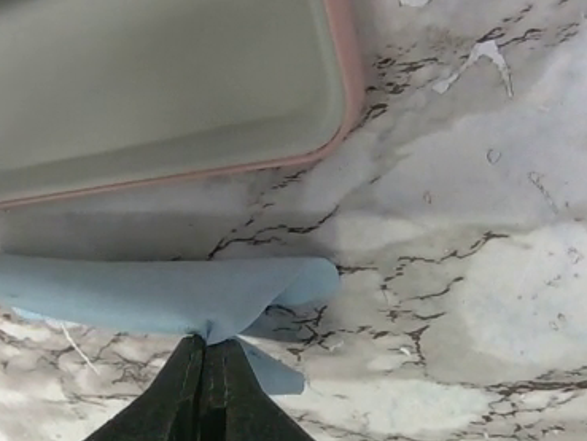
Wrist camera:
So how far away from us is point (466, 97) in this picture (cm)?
14.4 cm.

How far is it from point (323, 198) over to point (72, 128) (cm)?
8.1 cm.

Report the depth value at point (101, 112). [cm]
18.1 cm.

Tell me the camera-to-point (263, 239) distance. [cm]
18.4 cm.

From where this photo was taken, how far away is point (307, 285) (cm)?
18.3 cm.

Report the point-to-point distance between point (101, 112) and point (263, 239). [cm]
6.0 cm.

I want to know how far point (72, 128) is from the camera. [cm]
18.9 cm.

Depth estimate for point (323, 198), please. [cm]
17.0 cm.

